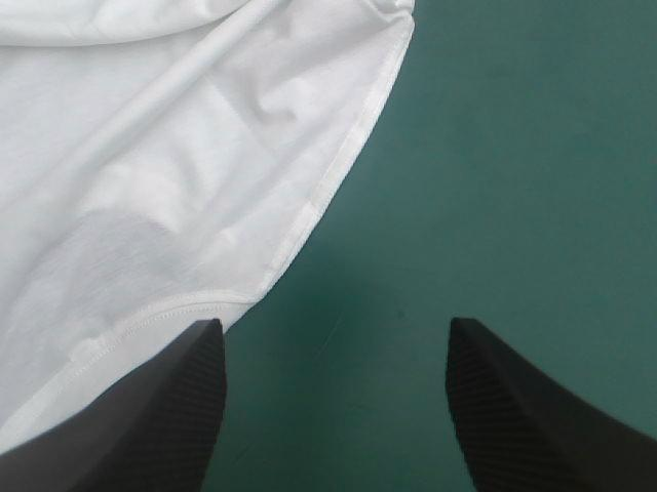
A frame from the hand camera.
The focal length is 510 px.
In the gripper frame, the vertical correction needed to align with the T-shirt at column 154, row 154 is 0.4 inches up.
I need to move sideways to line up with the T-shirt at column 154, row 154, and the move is 3.8 inches left.
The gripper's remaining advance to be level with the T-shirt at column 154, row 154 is 6.6 inches.
